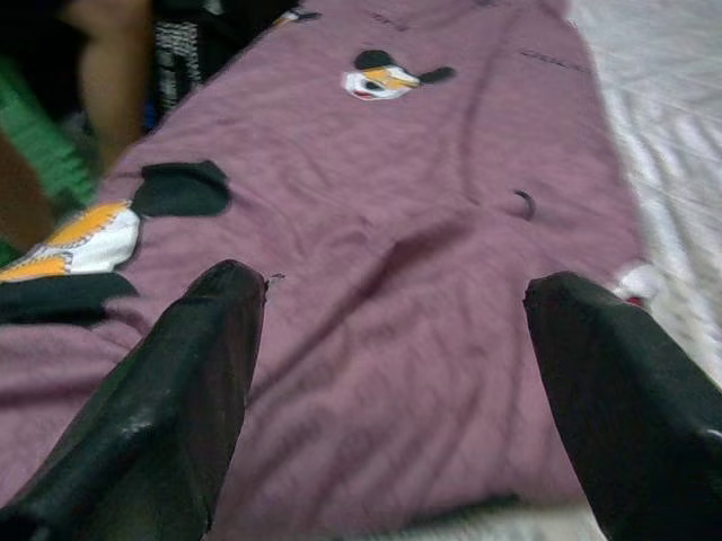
- Judging by depth only, is the spot at pixel <554, 387> nearer to the viewer than the spot at pixel <331, 519>?
a: No
b: Yes
- b
- Which is closest to the camera between the spot at pixel <327, 377> and the spot at pixel <46, 339>?
a: the spot at pixel <327, 377>
b: the spot at pixel <46, 339>
- a
- Could you check which is nearer to the camera, the spot at pixel <387, 480> or the spot at pixel <244, 169>?
a: the spot at pixel <244, 169>
b: the spot at pixel <387, 480>
- b
- How far is the spot at pixel <554, 387> to the spot at pixel <331, 519>?
a: 8.1 cm
b: 16.8 cm
c: 35.0 cm
- b
- The spot at pixel <358, 500> — depth?
a: 48.3 cm
b: 105.9 cm
c: 22.1 cm
- c
